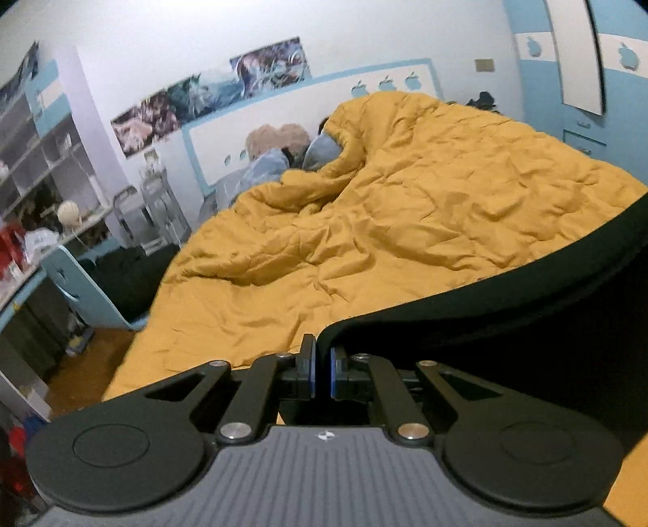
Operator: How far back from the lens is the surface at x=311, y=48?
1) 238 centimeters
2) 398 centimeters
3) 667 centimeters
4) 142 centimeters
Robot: 4
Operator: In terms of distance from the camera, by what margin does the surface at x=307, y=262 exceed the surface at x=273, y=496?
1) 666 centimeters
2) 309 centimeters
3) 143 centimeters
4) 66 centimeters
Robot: 4
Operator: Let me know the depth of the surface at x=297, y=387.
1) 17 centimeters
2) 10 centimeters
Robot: 2
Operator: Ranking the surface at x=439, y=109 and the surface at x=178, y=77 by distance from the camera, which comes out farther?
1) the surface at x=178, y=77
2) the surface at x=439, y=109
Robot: 1
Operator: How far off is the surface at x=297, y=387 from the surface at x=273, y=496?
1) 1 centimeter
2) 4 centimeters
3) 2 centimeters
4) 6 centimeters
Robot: 4
